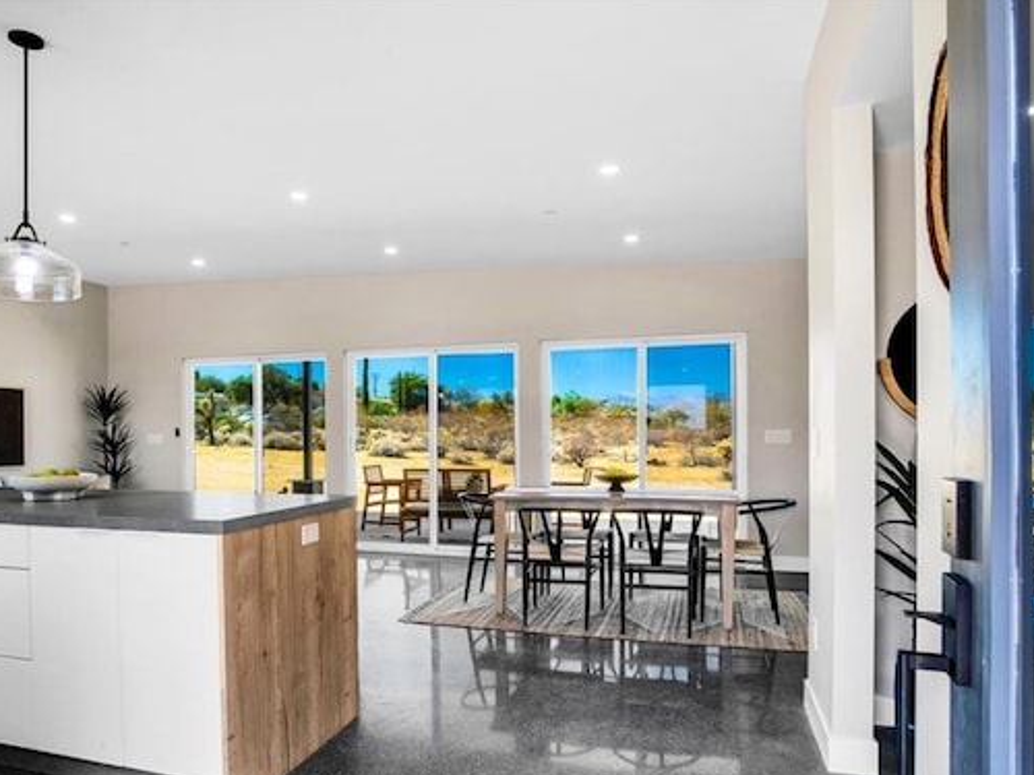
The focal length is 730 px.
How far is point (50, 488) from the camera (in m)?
2.96
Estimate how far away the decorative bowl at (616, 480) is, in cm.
482.4
